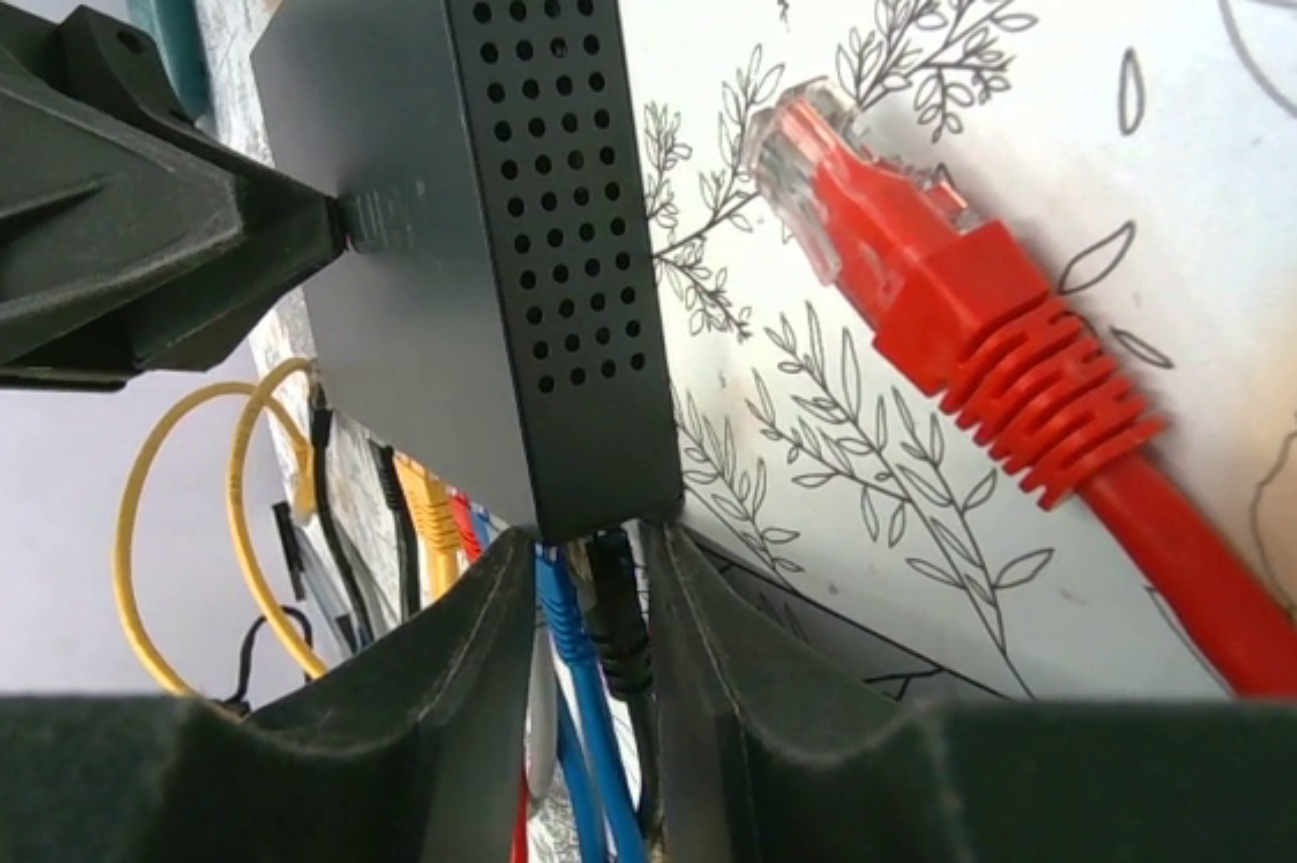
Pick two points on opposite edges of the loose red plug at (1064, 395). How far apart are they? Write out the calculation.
Actual size ≈ 1.2 cm
Edges: (1002, 462), (1106, 352)
Size in the image = sqrt((1106 - 1002)^2 + (462 - 352)^2) = 151 px
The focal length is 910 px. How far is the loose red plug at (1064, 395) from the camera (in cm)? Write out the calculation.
Depth = focal length * actual size / size in the image = 910 * 1.2 / 151 = 7.2 cm
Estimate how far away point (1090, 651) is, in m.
0.083
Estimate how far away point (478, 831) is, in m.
0.084
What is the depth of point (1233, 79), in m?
0.061
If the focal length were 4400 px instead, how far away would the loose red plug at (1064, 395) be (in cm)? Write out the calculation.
Depth = focal length * actual size / size in the image = 4400 * 1.2 / 151 = 35.0 cm
